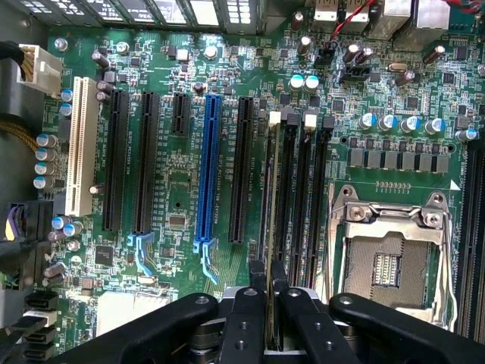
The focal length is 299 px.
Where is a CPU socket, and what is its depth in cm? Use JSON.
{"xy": [387, 262], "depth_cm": 18.4}
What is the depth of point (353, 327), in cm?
9.9
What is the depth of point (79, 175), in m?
0.181
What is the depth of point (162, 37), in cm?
19.2
